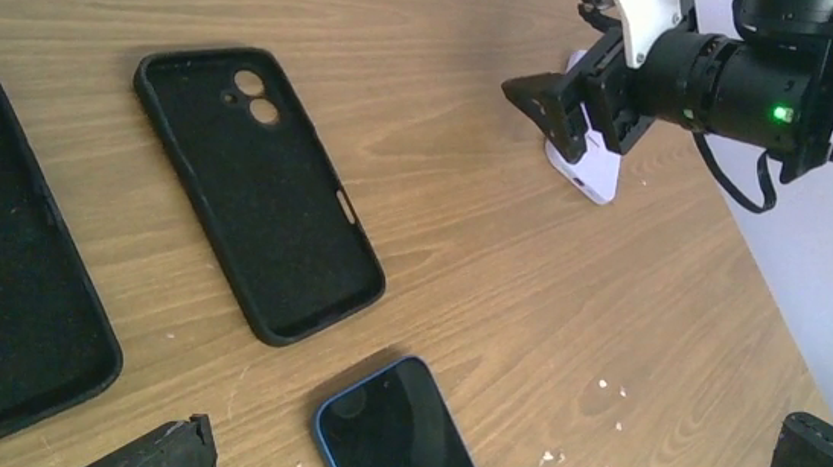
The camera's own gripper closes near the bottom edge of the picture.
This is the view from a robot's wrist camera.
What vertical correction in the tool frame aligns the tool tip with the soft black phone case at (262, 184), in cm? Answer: down: 3.1
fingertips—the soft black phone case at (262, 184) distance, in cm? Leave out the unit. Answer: 24.0
